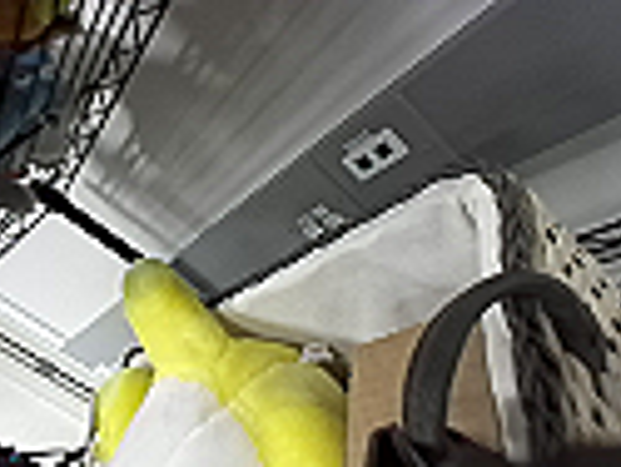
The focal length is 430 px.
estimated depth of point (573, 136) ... 35.0cm.
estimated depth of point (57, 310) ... 121.3cm.
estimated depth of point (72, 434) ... 231.8cm.
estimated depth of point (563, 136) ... 35.2cm.
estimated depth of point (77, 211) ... 69.8cm.
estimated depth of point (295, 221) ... 54.7cm.
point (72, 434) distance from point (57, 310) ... 149.6cm.
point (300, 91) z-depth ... 45.6cm.
